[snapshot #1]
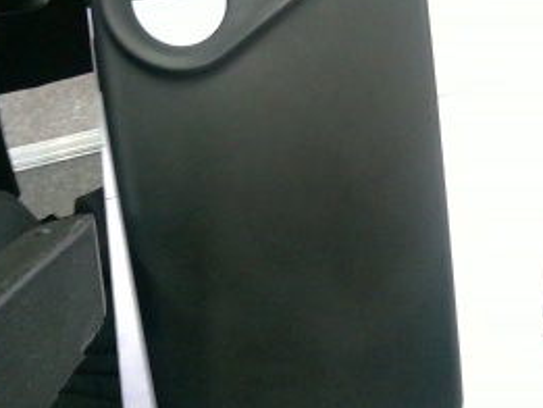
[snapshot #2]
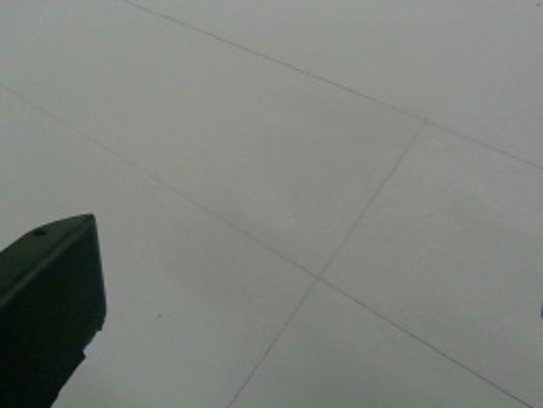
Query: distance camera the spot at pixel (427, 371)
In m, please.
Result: 0.161 m.
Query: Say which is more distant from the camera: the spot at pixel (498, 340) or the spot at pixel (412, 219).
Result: The spot at pixel (412, 219).
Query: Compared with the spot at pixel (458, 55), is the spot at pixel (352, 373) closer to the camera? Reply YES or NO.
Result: YES.
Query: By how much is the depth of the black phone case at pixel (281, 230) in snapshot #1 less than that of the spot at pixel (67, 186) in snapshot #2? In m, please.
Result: 0.123 m.
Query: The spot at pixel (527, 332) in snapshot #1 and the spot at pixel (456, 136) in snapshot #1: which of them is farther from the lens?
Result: The spot at pixel (456, 136) in snapshot #1.
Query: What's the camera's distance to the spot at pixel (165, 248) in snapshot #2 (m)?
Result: 0.203 m.
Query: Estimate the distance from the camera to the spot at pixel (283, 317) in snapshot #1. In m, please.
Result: 0.108 m.
